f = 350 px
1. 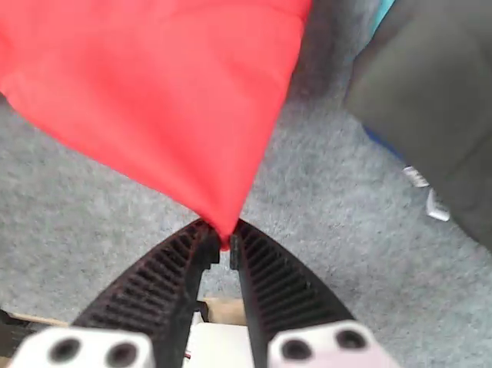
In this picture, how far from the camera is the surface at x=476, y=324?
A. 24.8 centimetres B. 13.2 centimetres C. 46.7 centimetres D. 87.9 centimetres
A. 24.8 centimetres

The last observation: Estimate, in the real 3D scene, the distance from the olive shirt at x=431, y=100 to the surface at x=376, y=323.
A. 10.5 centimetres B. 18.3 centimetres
B. 18.3 centimetres

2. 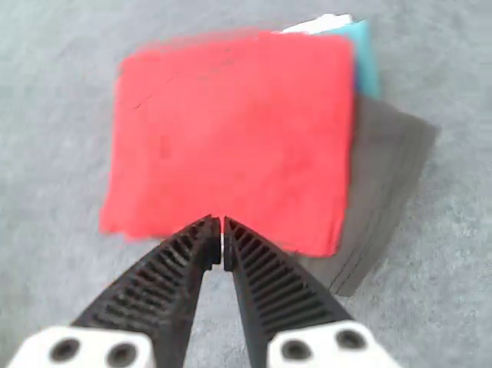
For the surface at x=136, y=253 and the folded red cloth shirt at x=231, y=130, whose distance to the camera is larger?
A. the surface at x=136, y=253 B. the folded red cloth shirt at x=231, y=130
A. the surface at x=136, y=253

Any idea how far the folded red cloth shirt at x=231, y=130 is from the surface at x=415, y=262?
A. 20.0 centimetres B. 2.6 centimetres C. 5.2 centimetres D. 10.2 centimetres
A. 20.0 centimetres

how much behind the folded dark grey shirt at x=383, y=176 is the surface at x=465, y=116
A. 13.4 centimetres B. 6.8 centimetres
B. 6.8 centimetres

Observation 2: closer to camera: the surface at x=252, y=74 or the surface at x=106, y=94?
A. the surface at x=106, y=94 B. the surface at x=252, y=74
B. the surface at x=252, y=74

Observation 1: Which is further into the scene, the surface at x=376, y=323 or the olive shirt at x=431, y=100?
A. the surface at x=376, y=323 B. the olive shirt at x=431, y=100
A. the surface at x=376, y=323

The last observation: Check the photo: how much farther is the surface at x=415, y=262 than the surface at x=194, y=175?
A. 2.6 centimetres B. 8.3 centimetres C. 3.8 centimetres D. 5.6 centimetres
D. 5.6 centimetres

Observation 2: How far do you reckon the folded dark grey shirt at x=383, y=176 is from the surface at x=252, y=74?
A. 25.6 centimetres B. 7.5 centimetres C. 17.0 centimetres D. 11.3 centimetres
D. 11.3 centimetres

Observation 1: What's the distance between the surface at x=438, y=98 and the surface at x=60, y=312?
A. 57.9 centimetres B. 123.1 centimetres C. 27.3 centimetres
C. 27.3 centimetres

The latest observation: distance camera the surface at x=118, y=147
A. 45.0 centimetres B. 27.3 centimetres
B. 27.3 centimetres

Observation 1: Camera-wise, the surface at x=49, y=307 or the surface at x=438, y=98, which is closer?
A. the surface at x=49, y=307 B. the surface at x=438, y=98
B. the surface at x=438, y=98

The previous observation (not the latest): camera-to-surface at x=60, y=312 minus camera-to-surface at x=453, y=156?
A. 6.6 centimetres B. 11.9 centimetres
B. 11.9 centimetres

